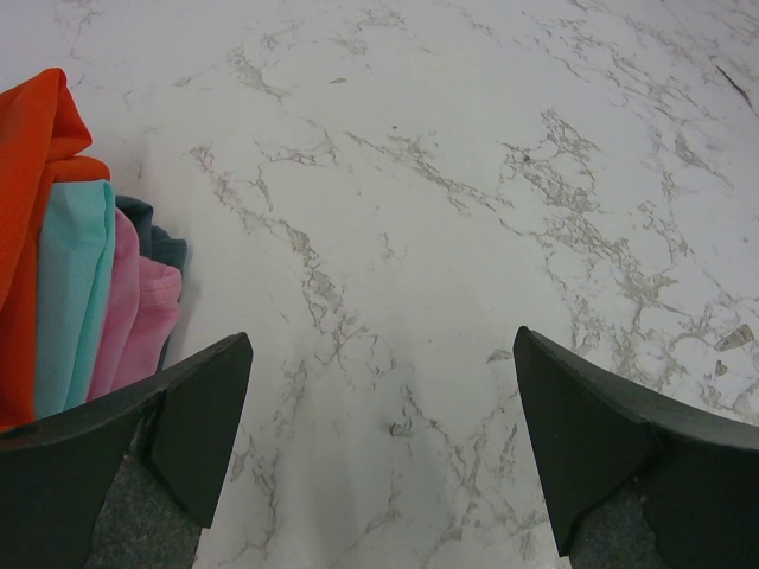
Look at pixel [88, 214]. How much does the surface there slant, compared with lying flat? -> About 34°
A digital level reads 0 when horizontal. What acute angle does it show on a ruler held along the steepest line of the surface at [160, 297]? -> About 54°
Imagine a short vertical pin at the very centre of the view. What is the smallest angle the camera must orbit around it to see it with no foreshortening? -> About 60°
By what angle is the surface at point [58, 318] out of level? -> About 22°
